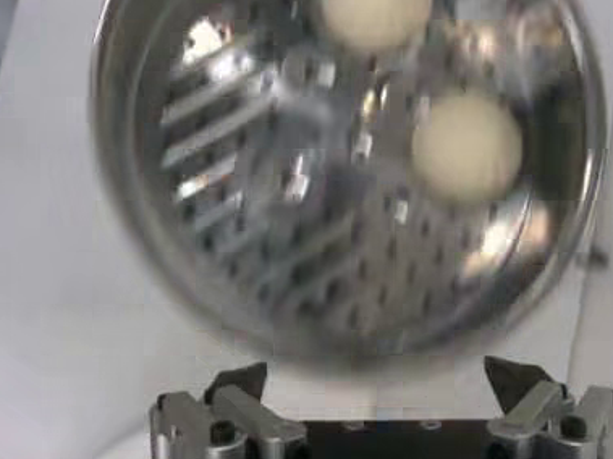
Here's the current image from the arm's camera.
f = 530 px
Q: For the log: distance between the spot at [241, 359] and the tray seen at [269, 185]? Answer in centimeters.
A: 20.4 centimeters
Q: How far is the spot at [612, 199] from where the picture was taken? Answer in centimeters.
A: 53.4 centimeters
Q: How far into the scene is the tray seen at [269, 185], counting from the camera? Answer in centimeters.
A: 35.6 centimeters
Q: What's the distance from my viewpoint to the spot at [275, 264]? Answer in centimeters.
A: 35.4 centimeters
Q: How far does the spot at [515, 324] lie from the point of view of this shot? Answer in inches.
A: 11.5 inches
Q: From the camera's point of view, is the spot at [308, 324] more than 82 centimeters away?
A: no
